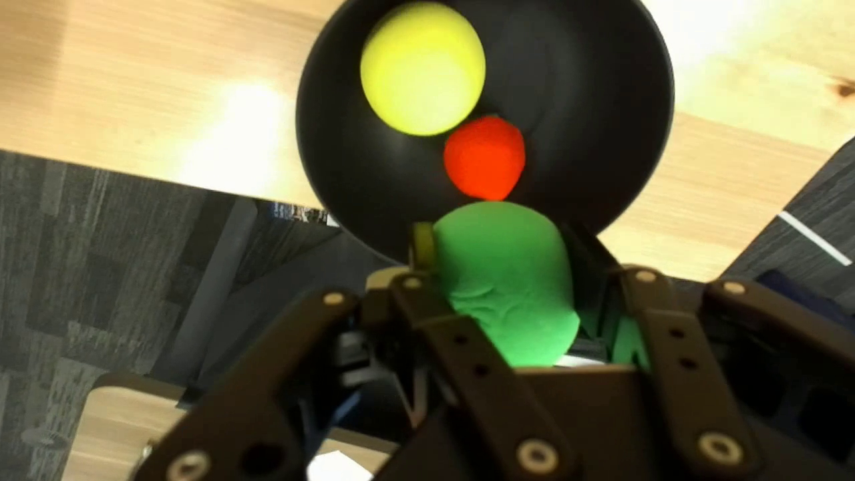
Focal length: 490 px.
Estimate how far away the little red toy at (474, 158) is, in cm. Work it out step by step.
Physical span ≈ 4.5 cm
Edge pixels: (443, 158), (525, 158)
Span in the image = 525 - 443 = 82 px
Depth = focal length × physical span / span in the image = 490 × 4.5 / 82 = 26.9 cm
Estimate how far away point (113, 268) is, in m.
1.53
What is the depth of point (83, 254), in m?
1.49
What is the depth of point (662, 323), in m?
0.10
